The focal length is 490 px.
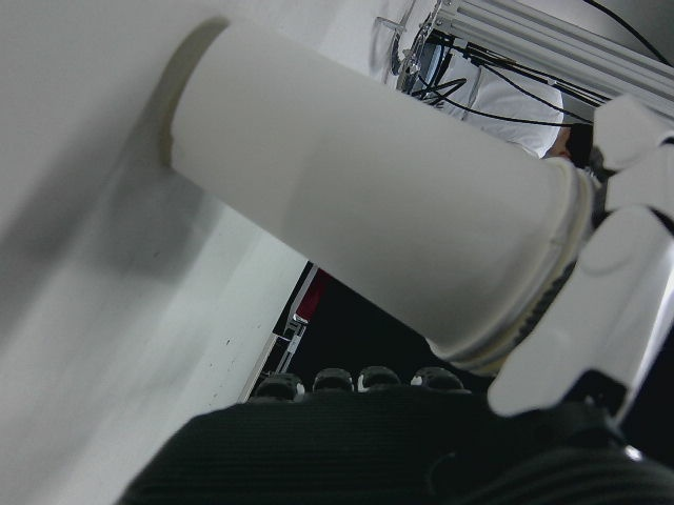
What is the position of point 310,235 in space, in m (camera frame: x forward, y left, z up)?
(0.146, 0.008, 0.006)

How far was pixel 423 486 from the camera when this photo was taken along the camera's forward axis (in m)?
0.075

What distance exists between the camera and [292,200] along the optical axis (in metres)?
0.142

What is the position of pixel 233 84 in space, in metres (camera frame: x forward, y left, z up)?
(0.143, 0.031, 0.050)

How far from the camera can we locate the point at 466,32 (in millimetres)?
682

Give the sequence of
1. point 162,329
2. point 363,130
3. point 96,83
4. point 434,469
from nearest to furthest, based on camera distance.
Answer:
point 434,469 < point 96,83 < point 363,130 < point 162,329

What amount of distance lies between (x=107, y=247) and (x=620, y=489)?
142mm

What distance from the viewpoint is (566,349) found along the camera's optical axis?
0.078 metres

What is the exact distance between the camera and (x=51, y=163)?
0.111m

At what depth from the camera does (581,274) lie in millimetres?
86

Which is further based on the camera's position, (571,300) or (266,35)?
(266,35)

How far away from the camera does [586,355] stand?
76mm

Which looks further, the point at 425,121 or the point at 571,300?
the point at 425,121

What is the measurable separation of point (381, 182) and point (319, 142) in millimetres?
21

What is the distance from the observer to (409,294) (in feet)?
0.453

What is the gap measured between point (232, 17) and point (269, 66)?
0.102 ft

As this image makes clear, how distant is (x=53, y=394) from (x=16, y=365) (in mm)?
29

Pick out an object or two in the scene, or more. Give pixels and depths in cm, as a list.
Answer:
- cup (369,210): 13.3 cm
